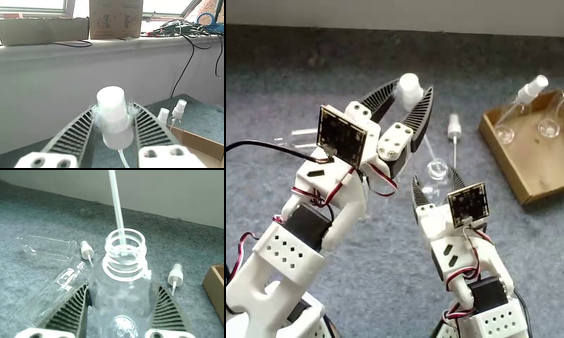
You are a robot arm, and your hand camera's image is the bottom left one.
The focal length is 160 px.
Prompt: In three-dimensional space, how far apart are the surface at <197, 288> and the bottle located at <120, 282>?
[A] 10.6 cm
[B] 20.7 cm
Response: B

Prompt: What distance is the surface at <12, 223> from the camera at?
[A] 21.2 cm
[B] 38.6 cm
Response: B

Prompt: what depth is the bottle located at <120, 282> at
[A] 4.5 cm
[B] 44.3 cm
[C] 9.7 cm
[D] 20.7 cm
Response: C

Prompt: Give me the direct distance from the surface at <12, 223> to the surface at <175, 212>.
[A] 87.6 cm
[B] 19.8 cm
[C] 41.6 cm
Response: C

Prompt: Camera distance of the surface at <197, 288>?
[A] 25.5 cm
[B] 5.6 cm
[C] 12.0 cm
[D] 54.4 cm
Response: A

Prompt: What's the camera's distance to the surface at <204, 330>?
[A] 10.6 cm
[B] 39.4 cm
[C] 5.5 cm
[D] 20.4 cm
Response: D

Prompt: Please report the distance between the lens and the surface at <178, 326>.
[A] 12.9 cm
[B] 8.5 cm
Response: B

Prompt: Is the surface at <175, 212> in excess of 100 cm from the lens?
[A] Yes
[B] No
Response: B

